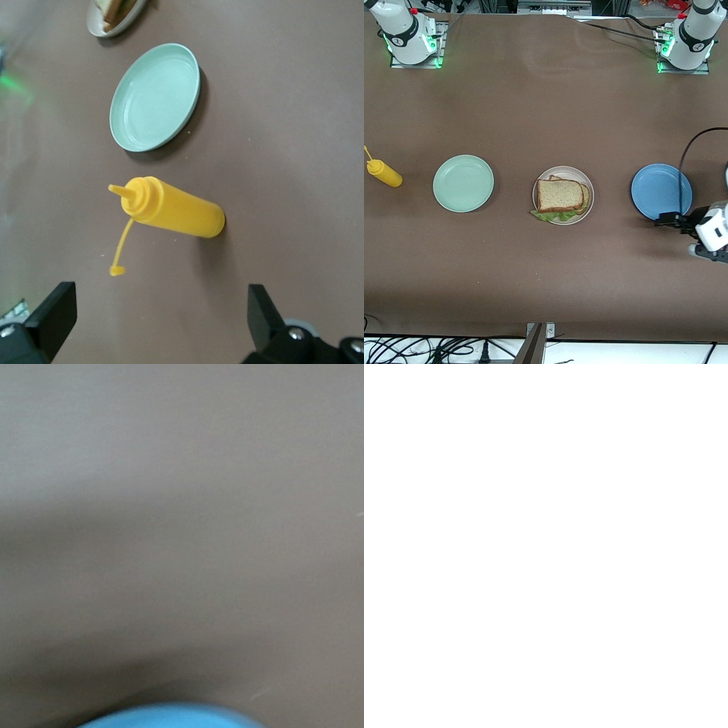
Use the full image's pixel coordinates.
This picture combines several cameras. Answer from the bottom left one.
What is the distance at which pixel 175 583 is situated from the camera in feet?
0.95

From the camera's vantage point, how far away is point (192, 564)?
29.1cm

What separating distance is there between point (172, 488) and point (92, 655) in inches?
4.04

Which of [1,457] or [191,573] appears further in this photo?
[191,573]

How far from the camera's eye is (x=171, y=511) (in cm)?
28.4

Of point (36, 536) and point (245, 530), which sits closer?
point (36, 536)

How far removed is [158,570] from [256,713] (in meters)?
0.12

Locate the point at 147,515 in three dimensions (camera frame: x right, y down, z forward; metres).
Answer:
(-0.019, -0.017, 0.280)

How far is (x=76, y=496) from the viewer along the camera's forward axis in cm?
26.7

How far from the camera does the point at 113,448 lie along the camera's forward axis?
27.0cm

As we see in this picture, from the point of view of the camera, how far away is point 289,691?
12.64 inches

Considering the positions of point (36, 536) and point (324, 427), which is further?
point (324, 427)

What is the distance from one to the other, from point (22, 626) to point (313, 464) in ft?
0.64

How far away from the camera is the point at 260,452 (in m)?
0.30

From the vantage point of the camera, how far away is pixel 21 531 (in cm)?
26.1

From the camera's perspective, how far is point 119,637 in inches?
11.11

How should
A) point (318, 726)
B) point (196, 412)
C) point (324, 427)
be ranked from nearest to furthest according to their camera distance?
point (196, 412) < point (324, 427) < point (318, 726)

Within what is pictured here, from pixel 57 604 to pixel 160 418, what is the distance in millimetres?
115

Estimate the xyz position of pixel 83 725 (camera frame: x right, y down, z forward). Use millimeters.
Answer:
(-55, 100, 282)

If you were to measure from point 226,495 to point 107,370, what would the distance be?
0.09 m

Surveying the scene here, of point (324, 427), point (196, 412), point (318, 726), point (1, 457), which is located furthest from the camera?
point (318, 726)

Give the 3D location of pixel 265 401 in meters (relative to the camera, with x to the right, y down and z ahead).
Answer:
(0.049, -0.085, 0.294)

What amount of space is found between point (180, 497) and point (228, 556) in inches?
1.83
